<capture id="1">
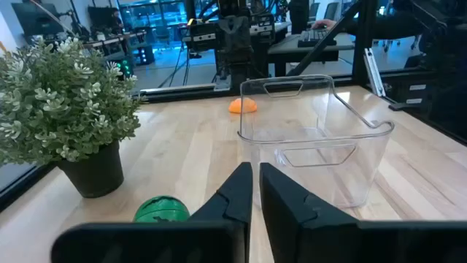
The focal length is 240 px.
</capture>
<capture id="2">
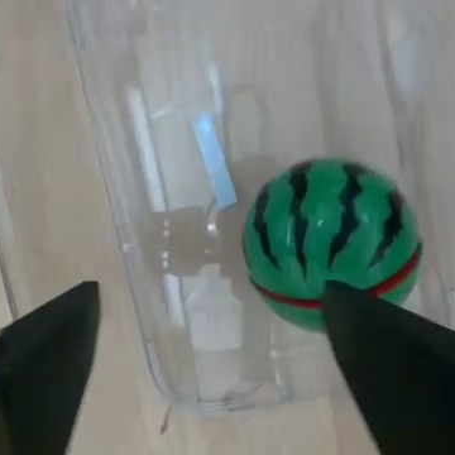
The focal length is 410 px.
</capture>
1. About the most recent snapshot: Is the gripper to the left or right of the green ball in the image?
left
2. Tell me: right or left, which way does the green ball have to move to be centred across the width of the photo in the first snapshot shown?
right
